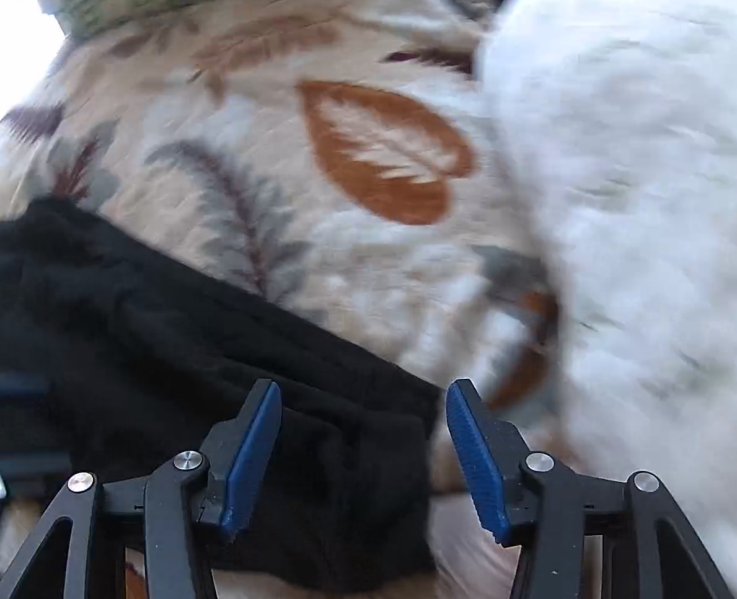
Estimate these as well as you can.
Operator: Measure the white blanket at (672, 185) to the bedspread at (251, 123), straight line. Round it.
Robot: The white blanket at (672, 185) and the bedspread at (251, 123) are 28 cm apart.
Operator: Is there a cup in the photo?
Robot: No, there is no cup in view.
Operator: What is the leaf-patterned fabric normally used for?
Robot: Covering a bed or keeping warm
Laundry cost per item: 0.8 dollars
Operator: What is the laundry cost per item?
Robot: 0.8 dollars
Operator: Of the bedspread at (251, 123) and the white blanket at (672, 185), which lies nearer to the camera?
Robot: Checking the bedspread at (251, 123) against the white blanket at (672, 185), the one with less depth is the white blanket.
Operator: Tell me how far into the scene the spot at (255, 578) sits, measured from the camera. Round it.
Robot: In this image, the depth of the spot at (255, 578) is roughly 16 cm.
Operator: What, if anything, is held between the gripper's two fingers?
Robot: The gripper isn't clearly holding anything; its fingers are open above a dark cloth.
